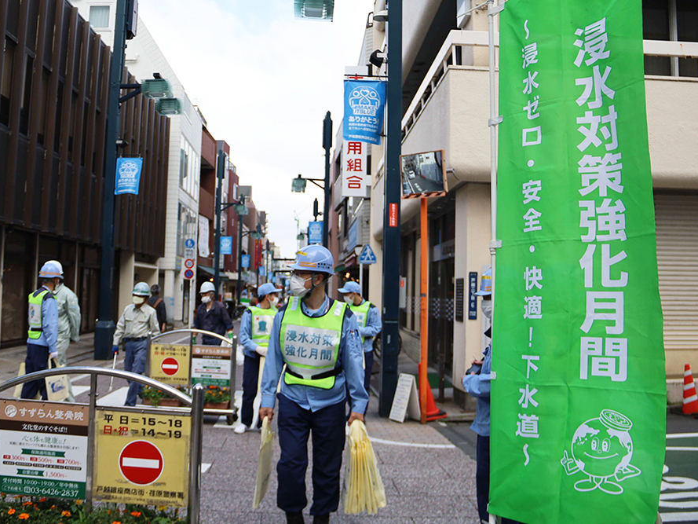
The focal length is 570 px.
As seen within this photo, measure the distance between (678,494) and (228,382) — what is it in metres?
5.56

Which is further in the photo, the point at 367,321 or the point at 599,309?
the point at 367,321

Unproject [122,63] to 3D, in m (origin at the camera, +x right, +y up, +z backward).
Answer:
(-6.40, 5.60, -15.90)

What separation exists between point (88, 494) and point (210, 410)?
193 inches

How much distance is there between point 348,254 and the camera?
34.0 metres

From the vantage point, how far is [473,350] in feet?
32.2

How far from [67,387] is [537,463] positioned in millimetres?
6086

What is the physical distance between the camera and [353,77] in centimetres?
1011

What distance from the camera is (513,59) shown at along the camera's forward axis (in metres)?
3.68

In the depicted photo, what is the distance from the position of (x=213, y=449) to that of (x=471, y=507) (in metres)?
3.09

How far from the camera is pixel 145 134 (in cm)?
2900

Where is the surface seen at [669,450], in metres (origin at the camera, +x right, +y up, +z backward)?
(3.87, -2.28, -7.03)

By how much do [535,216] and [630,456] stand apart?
141cm

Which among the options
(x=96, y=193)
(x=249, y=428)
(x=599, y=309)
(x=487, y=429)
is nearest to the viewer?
(x=599, y=309)

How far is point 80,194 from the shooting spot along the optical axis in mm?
20332

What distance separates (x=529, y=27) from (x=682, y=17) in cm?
936

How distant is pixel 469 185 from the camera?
9.93 m

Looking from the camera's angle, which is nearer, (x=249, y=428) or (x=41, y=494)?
(x=41, y=494)

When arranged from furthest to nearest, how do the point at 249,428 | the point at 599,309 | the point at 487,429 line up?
the point at 249,428 > the point at 487,429 > the point at 599,309

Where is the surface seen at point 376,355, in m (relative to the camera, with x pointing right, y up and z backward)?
(0.85, -2.91, -17.79)

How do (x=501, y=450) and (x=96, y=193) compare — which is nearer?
(x=501, y=450)

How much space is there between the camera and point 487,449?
3855 millimetres

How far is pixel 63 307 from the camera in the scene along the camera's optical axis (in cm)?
749
